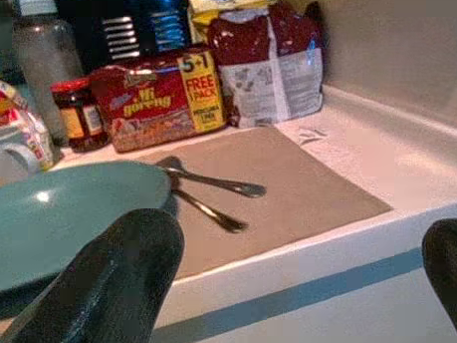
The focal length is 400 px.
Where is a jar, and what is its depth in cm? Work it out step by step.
Position in the image: (73, 97)
Edge pixels: (68, 81), (92, 149)
Size in pixels = √((92 - 68)² + (149 - 81)²) = 72 px
Physical size ≈ 10.7 cm
Distance = focal length · physical size / size in pixels = 400 · 10.7 / 72 = 59.4 cm
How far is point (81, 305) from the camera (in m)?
0.062
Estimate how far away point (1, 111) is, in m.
0.550
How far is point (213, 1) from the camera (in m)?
0.708
